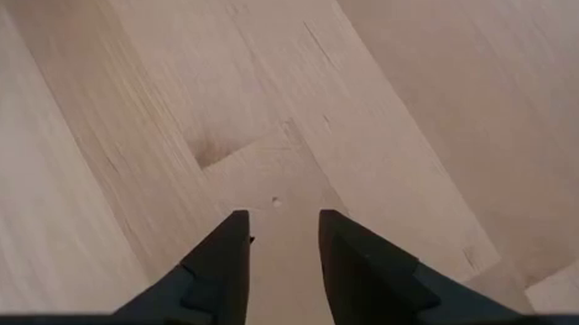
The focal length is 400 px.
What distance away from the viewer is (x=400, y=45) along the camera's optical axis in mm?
194

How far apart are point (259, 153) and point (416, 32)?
93 mm

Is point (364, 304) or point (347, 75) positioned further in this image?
point (347, 75)

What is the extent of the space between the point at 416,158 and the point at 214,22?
0.376ft

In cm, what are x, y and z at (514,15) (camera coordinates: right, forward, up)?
(10.4, 19.7, 6.9)

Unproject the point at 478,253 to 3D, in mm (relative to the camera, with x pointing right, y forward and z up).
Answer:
(83, 185, -40)

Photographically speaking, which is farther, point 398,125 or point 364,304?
point 398,125

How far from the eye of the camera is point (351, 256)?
8.2 centimetres

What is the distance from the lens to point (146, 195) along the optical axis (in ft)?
0.602

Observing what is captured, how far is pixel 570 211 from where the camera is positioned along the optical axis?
7.40 inches

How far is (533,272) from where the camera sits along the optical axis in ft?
0.607

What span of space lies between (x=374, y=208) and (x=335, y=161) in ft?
0.089

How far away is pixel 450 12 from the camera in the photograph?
19.6cm

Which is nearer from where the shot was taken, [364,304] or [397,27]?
[364,304]

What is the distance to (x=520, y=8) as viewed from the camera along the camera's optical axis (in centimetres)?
19.7

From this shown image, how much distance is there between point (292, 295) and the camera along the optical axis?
0.181m

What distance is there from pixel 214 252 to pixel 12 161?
16.1 centimetres

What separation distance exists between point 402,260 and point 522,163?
0.139 metres

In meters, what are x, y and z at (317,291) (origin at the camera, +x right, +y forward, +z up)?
(0.012, 0.181, -0.057)

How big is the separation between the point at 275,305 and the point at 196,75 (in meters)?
0.113

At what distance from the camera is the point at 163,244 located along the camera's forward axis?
0.181 m
